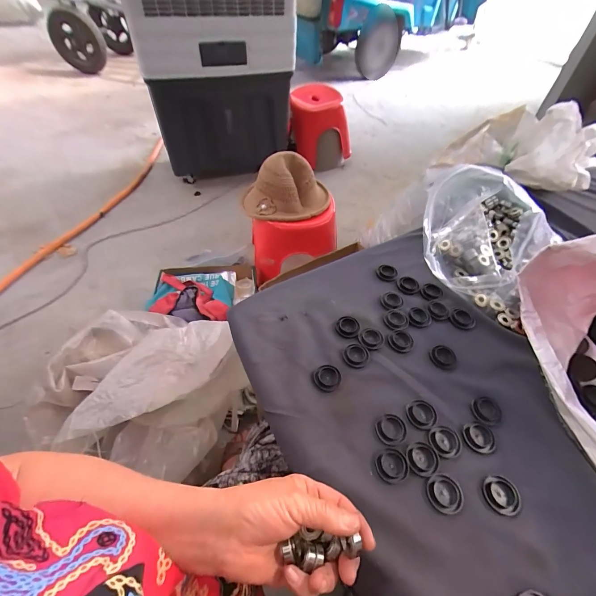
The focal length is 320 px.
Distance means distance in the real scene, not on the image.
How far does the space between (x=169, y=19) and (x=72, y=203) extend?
2.743 feet

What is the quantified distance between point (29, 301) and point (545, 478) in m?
1.35

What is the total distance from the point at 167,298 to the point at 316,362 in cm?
66.7

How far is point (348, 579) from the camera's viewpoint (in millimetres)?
243

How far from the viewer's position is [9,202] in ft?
4.60

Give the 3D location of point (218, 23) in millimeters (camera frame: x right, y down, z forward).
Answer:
(-299, -1034, 1213)

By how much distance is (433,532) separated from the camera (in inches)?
11.96

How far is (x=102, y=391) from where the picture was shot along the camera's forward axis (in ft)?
1.58

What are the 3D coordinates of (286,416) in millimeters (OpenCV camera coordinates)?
(-13, 133, 360)

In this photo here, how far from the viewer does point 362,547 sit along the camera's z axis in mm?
252

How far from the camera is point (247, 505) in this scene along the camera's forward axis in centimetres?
25.2

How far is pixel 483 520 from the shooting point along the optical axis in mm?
308

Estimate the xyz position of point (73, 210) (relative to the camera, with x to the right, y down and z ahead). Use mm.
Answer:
(-962, -374, 1377)

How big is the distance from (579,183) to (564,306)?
0.30m

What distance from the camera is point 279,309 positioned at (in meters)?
0.46

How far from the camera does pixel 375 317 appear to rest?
17.94 inches

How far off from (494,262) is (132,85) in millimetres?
2615

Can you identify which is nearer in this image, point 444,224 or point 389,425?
point 389,425

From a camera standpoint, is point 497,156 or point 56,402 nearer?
point 56,402

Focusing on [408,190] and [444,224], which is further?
[408,190]

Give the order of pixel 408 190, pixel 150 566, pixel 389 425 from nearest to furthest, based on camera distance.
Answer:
1. pixel 150 566
2. pixel 389 425
3. pixel 408 190

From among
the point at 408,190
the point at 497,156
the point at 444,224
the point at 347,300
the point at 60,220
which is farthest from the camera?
the point at 60,220

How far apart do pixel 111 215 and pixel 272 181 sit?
80.6 centimetres
